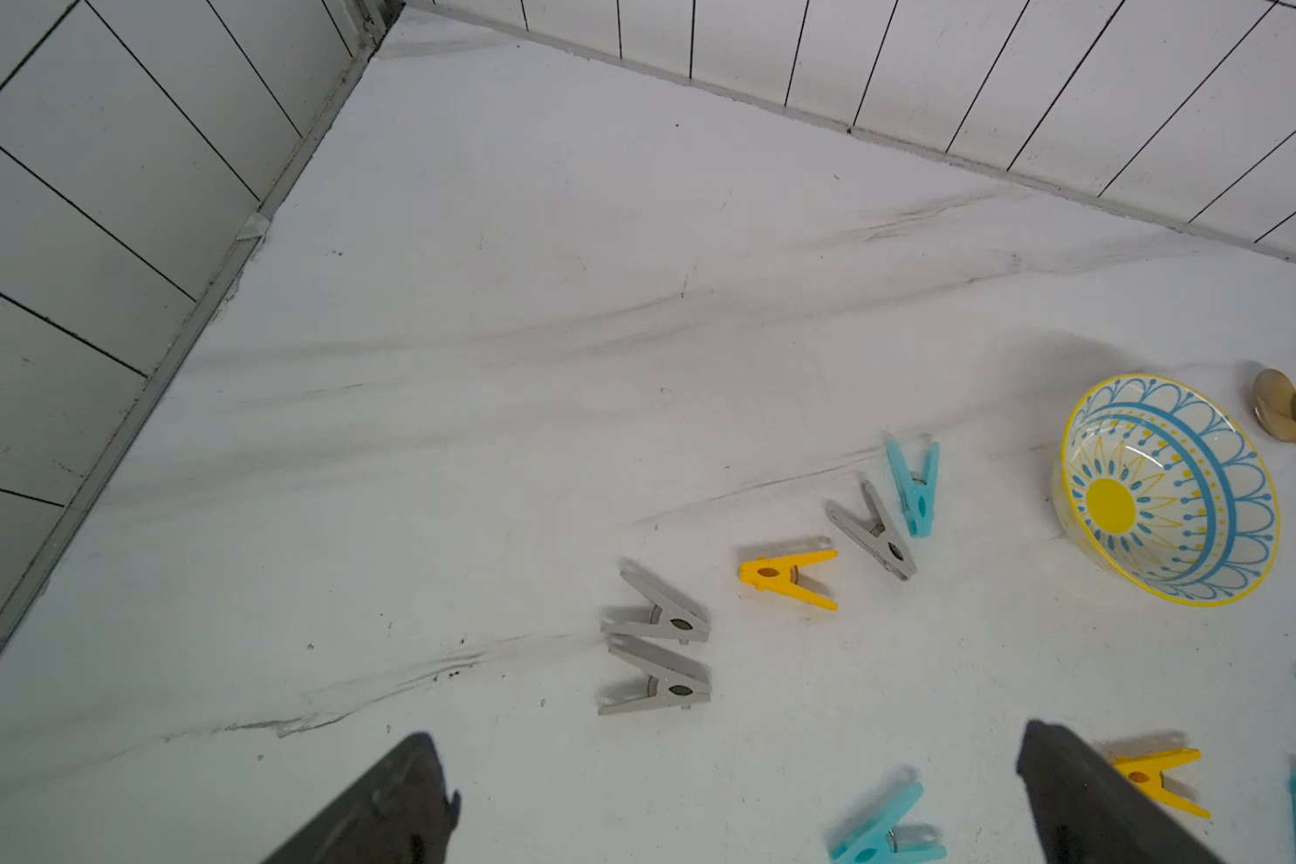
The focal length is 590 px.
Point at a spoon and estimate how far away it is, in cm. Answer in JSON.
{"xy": [1276, 401], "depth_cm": 39.8}
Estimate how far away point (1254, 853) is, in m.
0.31
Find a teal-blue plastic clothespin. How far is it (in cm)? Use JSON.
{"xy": [868, 851], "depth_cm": 28.5}
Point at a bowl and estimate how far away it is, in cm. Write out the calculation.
Location: (1165, 502)
Opposite edges: (1124, 576), (1218, 406)
Size in the image = √((1218 - 1124)² + (576 - 406)²) = 194 px
True size ≈ 10.6 cm
Depth = focal length · true size / size in the image = 590 · 10.6 / 194 = 32.2 cm
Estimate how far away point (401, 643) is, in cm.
29.6
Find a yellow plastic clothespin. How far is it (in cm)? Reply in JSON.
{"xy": [770, 575], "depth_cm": 32.3}
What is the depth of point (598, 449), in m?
0.34
